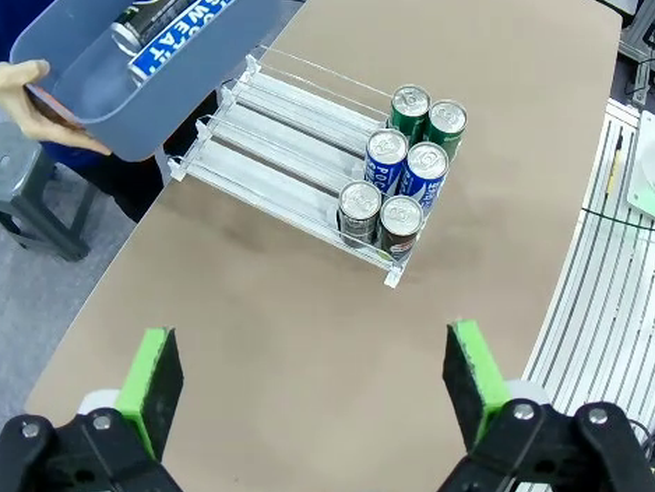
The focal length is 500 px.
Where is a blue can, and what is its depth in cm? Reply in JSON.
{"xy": [387, 146], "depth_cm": 61.5}
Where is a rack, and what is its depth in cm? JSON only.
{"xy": [281, 146], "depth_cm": 77.5}
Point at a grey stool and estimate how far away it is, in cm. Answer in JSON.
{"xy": [11, 169], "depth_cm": 132.0}
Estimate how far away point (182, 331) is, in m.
0.660
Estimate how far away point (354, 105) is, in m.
0.810
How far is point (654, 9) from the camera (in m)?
1.558
